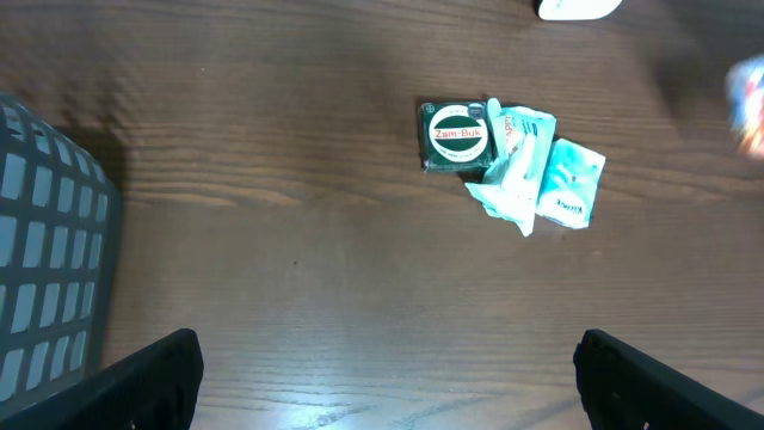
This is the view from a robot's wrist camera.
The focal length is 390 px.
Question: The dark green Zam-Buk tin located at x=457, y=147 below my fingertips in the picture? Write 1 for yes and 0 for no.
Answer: 0

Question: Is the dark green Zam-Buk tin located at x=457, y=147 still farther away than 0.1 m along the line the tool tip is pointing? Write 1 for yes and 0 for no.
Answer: 1

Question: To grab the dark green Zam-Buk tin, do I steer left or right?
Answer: right

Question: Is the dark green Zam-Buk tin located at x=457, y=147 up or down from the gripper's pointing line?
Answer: down

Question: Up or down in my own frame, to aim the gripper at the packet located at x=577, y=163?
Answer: down

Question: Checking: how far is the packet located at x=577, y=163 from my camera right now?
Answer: 0.364 m

